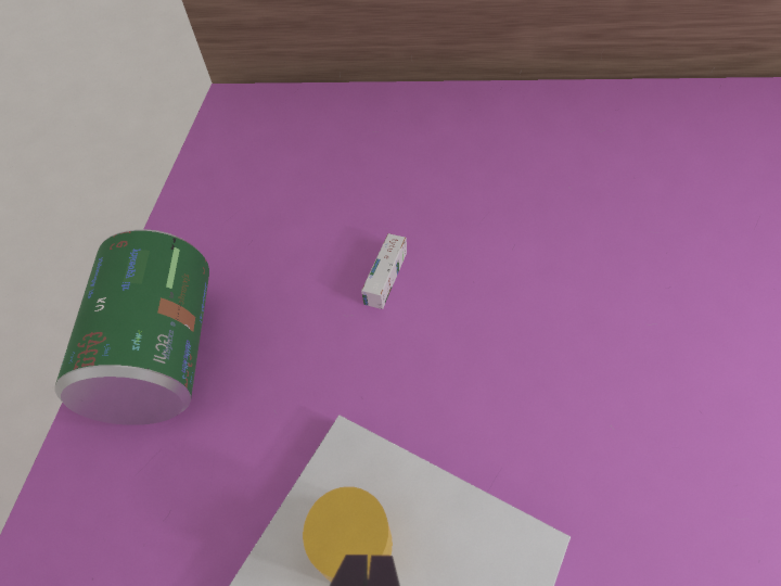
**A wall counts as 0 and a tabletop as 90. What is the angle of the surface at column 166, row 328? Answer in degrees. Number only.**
38

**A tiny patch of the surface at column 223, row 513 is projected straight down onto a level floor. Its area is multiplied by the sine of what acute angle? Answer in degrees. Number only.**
90

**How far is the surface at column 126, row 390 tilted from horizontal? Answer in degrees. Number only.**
90

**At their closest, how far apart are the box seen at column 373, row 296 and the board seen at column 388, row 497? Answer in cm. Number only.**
9

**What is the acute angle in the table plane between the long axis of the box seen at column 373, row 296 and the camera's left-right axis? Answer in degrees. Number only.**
71

